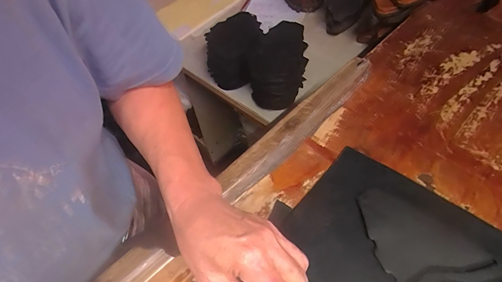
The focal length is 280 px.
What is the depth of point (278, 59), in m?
0.64
